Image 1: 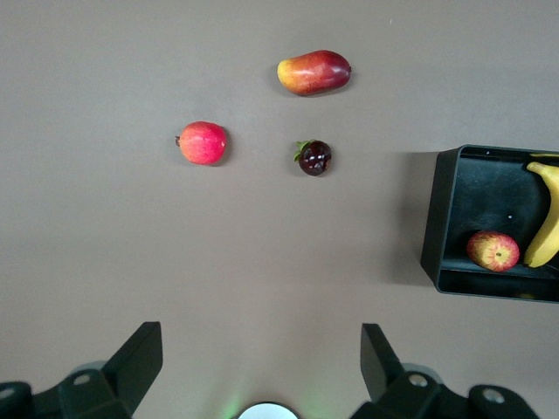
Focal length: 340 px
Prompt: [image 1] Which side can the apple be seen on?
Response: right

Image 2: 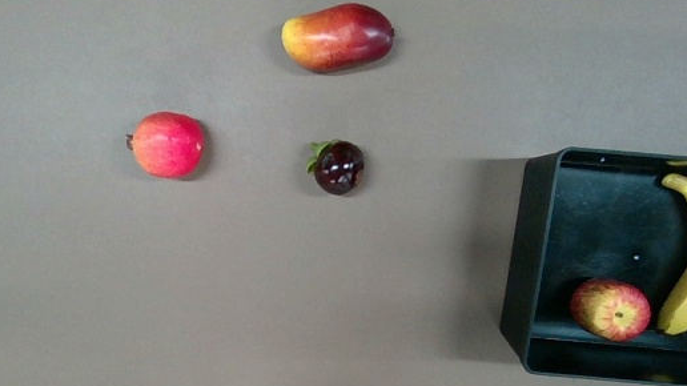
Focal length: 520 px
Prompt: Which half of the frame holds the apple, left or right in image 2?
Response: right

